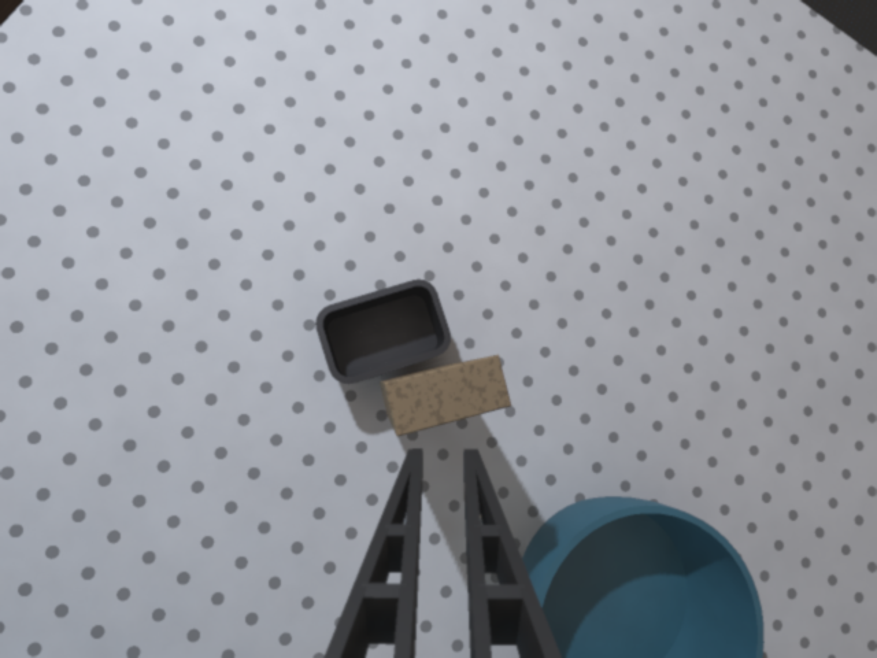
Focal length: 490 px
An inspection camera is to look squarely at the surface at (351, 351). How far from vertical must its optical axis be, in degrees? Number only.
0
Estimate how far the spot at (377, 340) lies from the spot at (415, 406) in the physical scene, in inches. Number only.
5.8
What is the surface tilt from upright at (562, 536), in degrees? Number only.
2
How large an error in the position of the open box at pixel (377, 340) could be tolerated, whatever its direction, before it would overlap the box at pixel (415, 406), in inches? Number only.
0.2
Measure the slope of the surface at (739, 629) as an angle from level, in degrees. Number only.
86
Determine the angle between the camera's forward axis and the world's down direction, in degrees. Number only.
10
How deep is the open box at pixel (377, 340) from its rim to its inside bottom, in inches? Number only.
1.5
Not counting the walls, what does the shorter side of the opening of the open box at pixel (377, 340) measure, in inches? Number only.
1.8
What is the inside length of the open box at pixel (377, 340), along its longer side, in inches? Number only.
2.9
